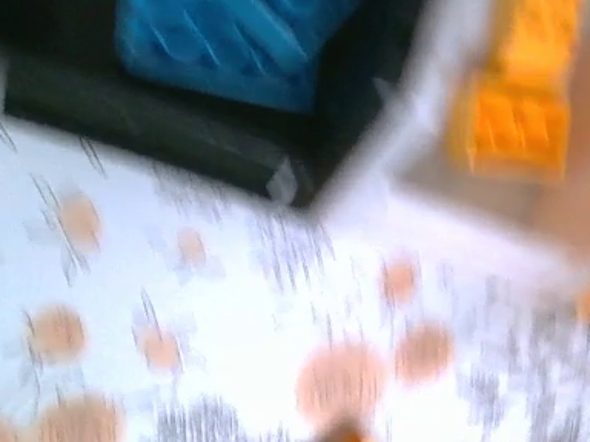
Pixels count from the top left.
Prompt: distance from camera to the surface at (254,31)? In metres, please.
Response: about 0.200 m

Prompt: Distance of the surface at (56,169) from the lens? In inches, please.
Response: about 8.7 in

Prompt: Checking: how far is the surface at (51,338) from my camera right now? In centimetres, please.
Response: about 22.5 cm

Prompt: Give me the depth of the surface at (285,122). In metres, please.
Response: about 0.213 m

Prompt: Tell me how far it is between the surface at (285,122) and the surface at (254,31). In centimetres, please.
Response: about 3.1 cm

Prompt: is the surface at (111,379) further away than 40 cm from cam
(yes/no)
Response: no

